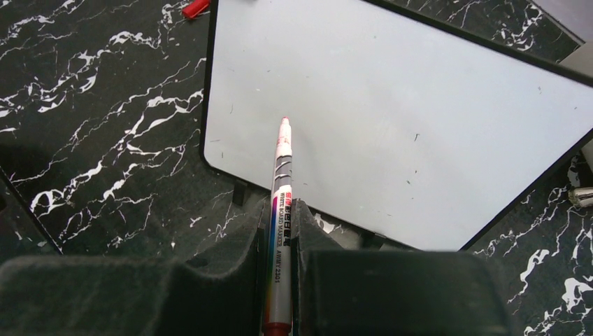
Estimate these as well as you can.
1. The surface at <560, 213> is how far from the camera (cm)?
Around 37.6 cm.
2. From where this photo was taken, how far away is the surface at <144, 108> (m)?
Around 0.377 m.
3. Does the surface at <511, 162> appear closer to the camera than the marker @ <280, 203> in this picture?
No.
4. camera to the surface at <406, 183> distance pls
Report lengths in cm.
Around 27.7 cm.
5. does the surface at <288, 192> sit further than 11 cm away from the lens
Yes.
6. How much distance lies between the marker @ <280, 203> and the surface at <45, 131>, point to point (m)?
Around 0.378 m.
